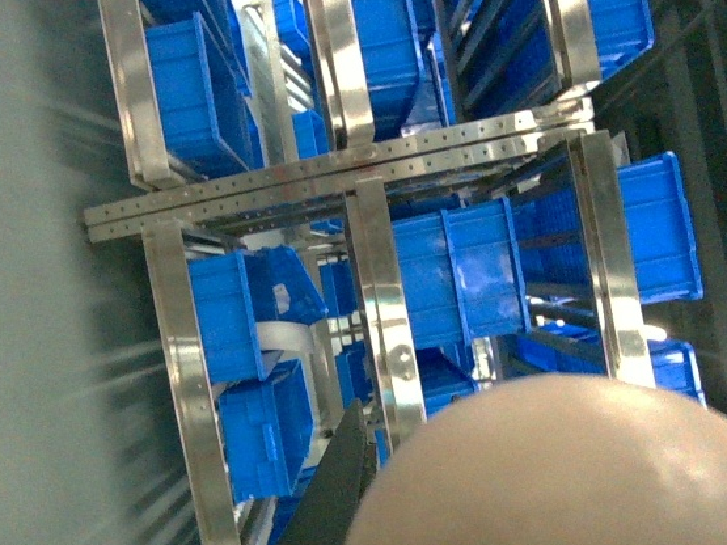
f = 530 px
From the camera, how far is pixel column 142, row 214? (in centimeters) about 151.9 cm
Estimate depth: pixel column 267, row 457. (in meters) about 1.444 m
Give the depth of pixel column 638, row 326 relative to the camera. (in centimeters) about 121.7 cm
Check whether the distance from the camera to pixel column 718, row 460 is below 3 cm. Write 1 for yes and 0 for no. 0
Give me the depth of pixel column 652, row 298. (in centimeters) about 123.4 cm
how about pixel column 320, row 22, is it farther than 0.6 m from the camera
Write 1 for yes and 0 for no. 1
